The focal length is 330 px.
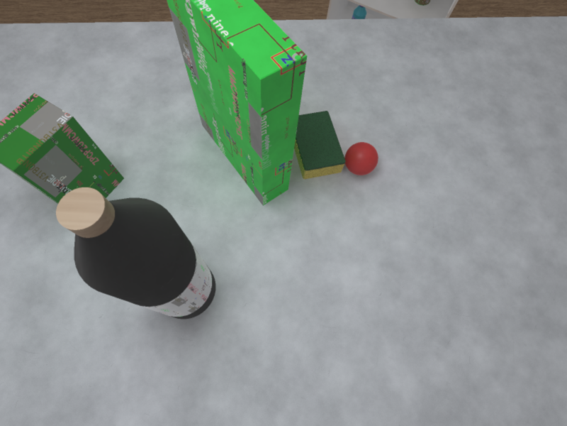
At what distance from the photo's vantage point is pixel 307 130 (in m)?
0.578

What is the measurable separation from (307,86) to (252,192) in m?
0.259

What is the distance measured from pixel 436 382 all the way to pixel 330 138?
407mm

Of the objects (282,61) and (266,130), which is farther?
(266,130)

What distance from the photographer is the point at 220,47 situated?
13.19 inches

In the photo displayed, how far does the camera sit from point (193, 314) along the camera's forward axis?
464mm

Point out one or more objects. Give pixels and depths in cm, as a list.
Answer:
- ball (361, 158): 54.4 cm
- bottle (136, 253): 25.3 cm
- sponge (317, 145): 56.7 cm
- box (244, 86): 33.8 cm

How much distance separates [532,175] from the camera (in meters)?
0.610

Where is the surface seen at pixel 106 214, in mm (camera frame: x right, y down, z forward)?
(-117, 1, 219)

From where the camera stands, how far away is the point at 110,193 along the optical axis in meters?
0.553

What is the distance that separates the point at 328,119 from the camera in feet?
1.934

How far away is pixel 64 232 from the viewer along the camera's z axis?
52.5 cm

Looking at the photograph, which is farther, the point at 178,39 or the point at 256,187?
the point at 256,187

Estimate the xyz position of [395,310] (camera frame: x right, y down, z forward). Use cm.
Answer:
(17.0, 14.9, 50.5)

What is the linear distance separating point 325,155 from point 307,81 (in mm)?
201

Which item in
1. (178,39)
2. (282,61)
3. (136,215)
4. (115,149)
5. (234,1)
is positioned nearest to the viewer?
(136,215)

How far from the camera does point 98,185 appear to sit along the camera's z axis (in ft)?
1.700

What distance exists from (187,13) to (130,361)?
17.63 inches
